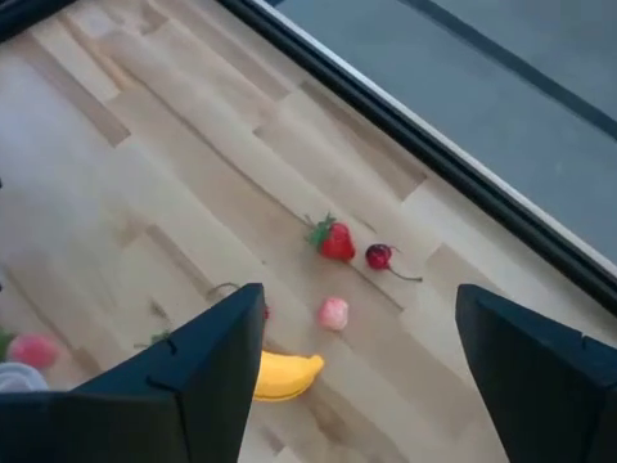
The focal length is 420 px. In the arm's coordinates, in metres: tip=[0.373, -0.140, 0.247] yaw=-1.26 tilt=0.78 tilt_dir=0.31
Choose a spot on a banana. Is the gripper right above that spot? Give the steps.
Banana: at (279, 374)
Where the gripper would land: (345, 381)
Error right in the image ≈ -0.051 m
Error up in the image ≈ 0.003 m
Image right, in the arm's axes = (cos(yaw), sin(yaw)) = (cos(-1.26), sin(-1.26)) = (0.306, -0.952)
Image up, in the arm's axes = (-sin(yaw), cos(yaw)) = (0.952, 0.306)
Move = error right × image right + error up × image up = -0.051 × (0.306, -0.952) + 0.003 × (0.952, 0.306) = (-0.013, 0.049) m
New position = tip + move = (0.373, -0.140) + (-0.013, 0.049) = (0.360, -0.091) m
Length of the move = √((-0.013)² + 0.049²) = 0.051 m
Lined up (within 0.02 m)? 0.051 ≥ 0.02, so no
